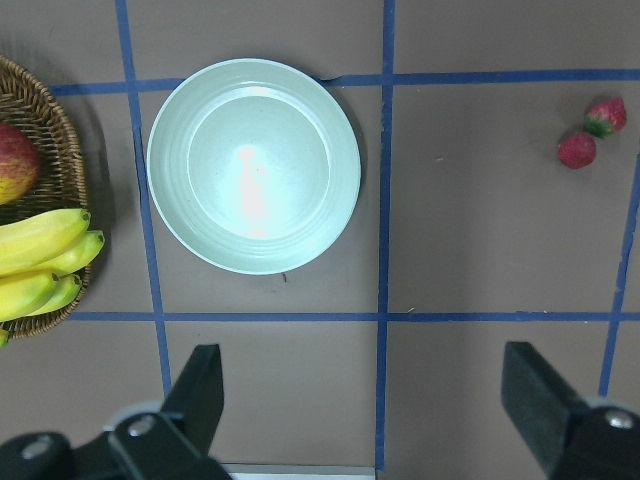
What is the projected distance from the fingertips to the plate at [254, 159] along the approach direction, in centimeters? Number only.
29.9
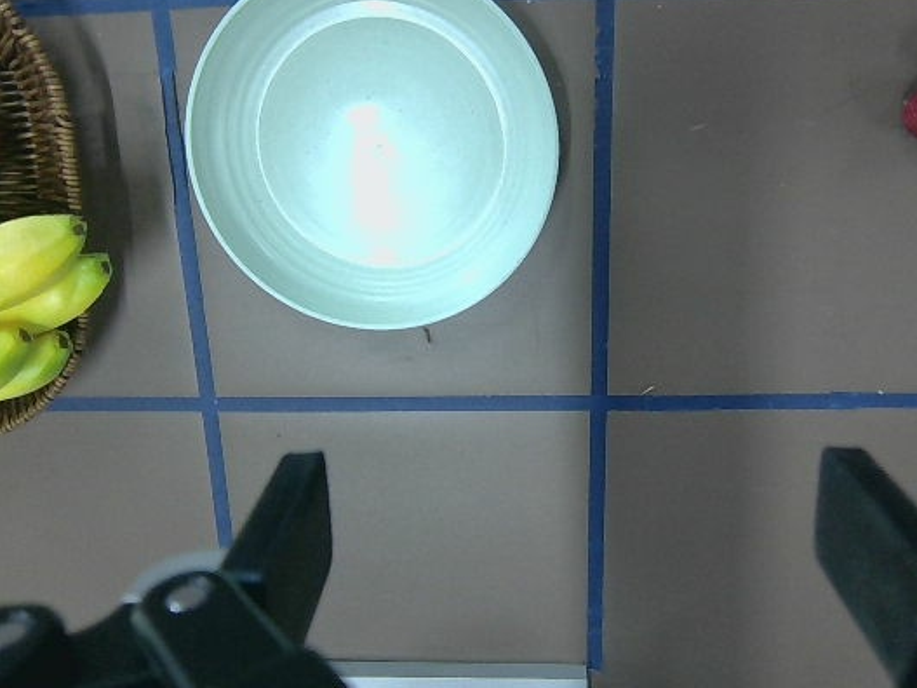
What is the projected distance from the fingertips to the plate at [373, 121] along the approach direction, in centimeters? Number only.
29.7
